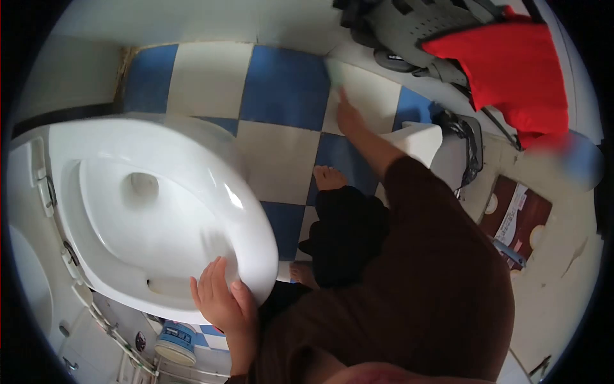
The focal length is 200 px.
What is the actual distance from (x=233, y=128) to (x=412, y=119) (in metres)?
0.60

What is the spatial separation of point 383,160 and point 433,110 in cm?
46.9

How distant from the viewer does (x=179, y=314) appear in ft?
0.89

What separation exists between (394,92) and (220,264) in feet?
2.23

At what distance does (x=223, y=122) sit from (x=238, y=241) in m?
0.41

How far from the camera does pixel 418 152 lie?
1.537 ft

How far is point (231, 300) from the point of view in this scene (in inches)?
9.19

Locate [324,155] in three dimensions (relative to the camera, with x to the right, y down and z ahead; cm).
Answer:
(5.2, -10.6, 61.2)

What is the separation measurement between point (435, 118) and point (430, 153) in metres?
0.25

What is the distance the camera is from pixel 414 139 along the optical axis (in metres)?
0.46

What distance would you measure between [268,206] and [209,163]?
457mm

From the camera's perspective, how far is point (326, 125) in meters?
0.57

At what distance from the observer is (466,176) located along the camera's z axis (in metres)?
0.57

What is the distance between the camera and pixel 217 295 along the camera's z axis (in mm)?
233

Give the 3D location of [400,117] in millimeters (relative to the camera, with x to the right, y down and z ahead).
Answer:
(320, -249, 599)

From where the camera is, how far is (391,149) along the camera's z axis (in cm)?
37.8

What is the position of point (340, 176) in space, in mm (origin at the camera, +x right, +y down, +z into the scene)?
(103, -43, 619)

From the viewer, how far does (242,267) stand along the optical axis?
23.7 cm
